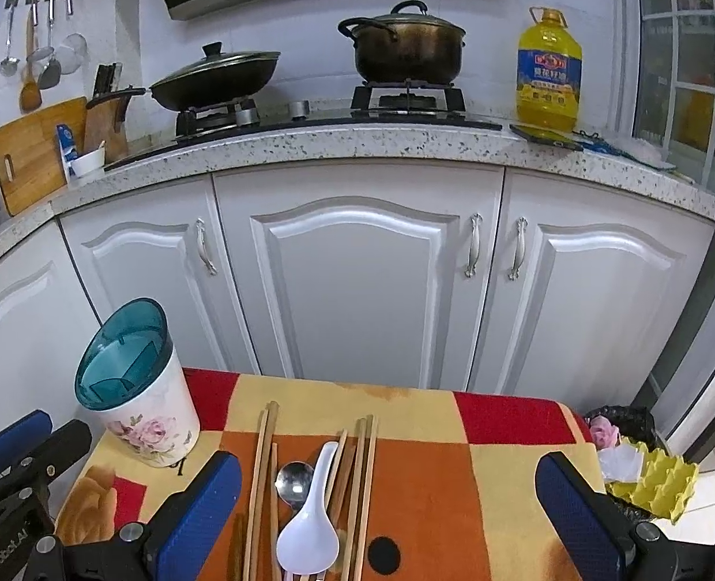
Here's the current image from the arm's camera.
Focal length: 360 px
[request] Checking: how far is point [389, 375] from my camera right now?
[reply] Roughly 703 mm from the viewpoint.
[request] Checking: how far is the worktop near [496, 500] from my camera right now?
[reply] Roughly 263 mm from the viewpoint.
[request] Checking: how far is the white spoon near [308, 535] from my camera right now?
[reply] Roughly 237 mm from the viewpoint.
